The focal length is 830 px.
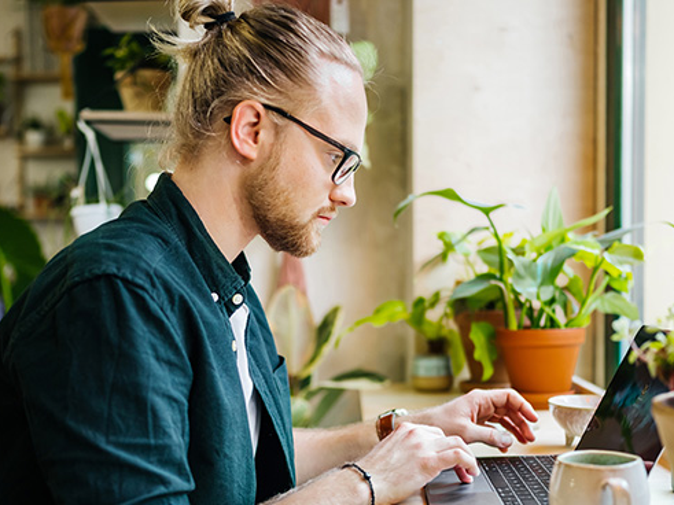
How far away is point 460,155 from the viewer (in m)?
2.23

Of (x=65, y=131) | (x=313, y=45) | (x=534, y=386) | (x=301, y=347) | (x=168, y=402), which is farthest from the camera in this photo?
(x=65, y=131)

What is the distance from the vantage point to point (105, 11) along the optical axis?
303cm

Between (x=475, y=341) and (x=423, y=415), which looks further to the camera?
(x=475, y=341)

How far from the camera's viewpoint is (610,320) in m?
2.09

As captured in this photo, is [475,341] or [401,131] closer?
[475,341]

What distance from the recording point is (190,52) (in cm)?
130

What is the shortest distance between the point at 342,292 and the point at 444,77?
2.46ft

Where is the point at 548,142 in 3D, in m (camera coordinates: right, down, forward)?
(0.56, -0.29, 2.22)

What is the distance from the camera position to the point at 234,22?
1255 millimetres

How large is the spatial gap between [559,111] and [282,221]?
4.13 ft

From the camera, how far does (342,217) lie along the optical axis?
2583 millimetres

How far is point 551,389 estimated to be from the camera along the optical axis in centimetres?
181

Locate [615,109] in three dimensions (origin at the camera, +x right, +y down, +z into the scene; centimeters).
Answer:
(70, -36, 209)

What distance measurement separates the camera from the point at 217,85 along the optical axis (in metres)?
1.20

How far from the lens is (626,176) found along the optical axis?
209 centimetres

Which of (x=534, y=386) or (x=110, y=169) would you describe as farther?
(x=110, y=169)

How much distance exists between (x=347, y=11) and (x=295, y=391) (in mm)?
1183

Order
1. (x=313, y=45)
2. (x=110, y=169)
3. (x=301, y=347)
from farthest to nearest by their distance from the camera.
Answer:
(x=110, y=169), (x=301, y=347), (x=313, y=45)

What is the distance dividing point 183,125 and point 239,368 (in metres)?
0.37

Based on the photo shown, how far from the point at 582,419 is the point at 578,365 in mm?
934

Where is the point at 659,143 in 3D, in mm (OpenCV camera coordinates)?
(746, -252, 1939)

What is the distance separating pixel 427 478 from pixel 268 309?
4.84ft
